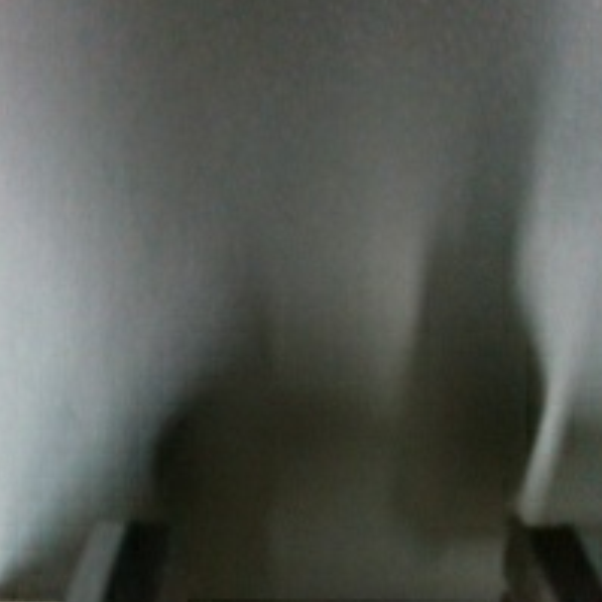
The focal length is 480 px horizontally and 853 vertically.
Query: Which has the larger depth value, the point at (288, 518) or the point at (19, 86)?
[A] the point at (288, 518)
[B] the point at (19, 86)
Result: [A] the point at (288, 518)
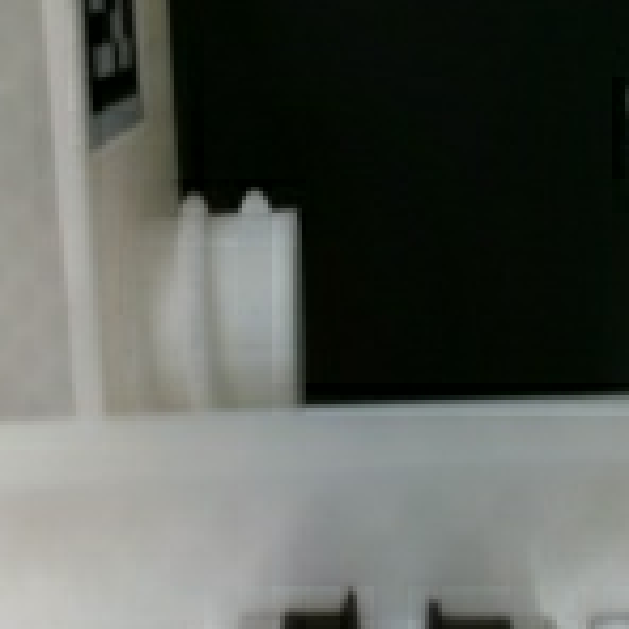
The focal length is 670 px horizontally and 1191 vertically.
Query: Which has the larger depth value, the point at (133, 499) or the point at (499, 184)?
[A] the point at (499, 184)
[B] the point at (133, 499)
Result: [A] the point at (499, 184)
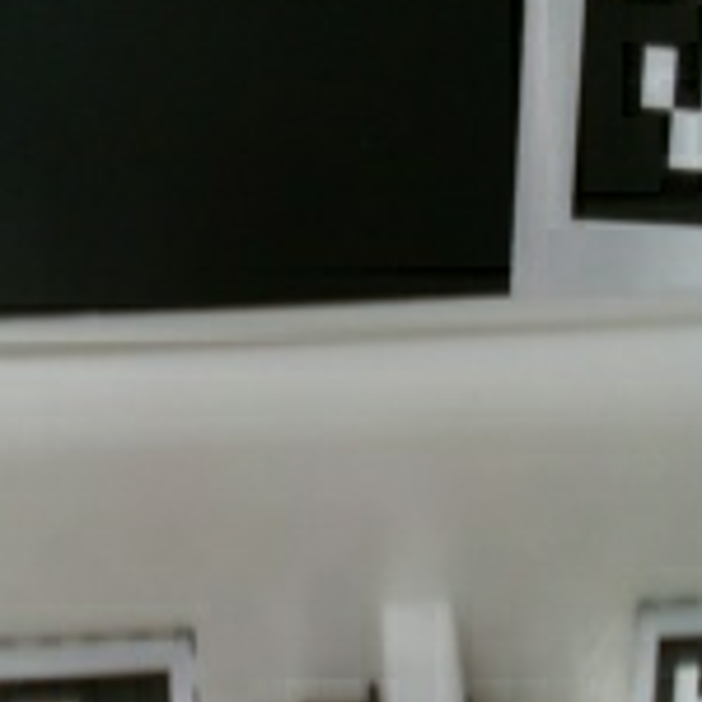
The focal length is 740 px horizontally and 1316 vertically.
Query: Which has the larger depth value, the point at (512, 582) or the point at (358, 287)?
[A] the point at (358, 287)
[B] the point at (512, 582)
Result: [A] the point at (358, 287)
